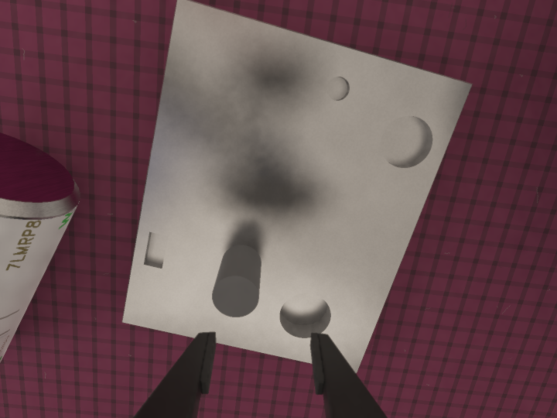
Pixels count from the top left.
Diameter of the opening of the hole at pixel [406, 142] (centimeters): 2.3
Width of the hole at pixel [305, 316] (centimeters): 2.7
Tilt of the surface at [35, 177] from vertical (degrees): 0
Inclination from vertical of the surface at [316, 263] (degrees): 90
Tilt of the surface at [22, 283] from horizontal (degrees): 73
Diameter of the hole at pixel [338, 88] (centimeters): 1.0
